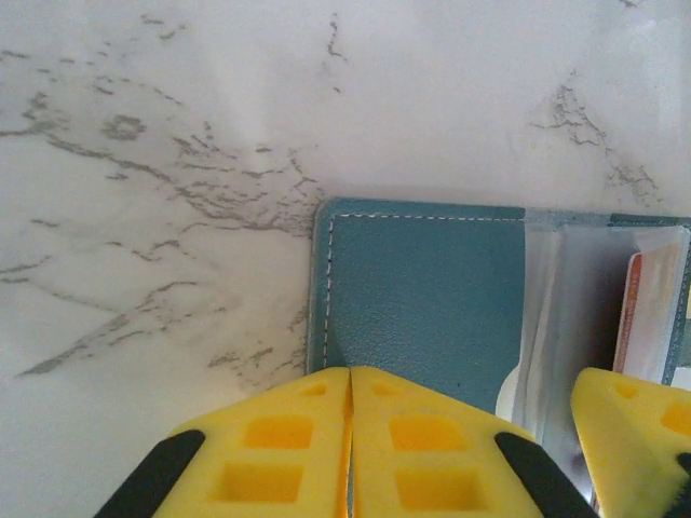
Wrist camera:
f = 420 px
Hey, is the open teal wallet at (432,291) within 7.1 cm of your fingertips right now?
Yes

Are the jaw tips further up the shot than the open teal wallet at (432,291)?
No

